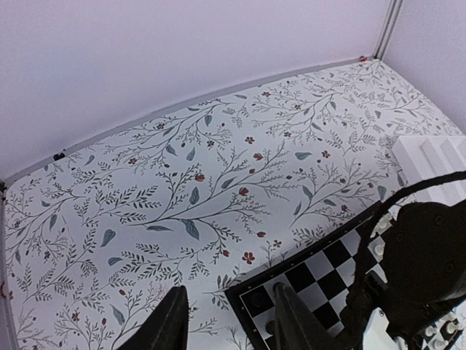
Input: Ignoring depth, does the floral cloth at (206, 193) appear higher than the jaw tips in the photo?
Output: Yes.
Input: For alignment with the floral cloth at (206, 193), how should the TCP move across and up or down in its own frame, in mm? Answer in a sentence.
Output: Aligning the claw with the floral cloth at (206, 193) in the gripper's frame takes 39 millimeters left and 107 millimeters down.
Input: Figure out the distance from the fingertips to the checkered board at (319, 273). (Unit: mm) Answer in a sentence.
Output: The distance separating the checkered board at (319, 273) from the fingertips is 245 millimeters.
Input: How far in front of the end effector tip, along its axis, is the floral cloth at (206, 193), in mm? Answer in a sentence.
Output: The along-axis distance from the fingertips to the floral cloth at (206, 193) works out to 268 millimeters.
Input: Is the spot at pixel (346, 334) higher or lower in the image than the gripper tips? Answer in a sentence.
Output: The spot at pixel (346, 334) is lower in the image.
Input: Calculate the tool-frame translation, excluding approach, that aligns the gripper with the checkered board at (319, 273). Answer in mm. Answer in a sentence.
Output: The alignment correction needed for the checkered board at (319, 273) in the tool frame is 115 millimeters right and 159 millimeters down.
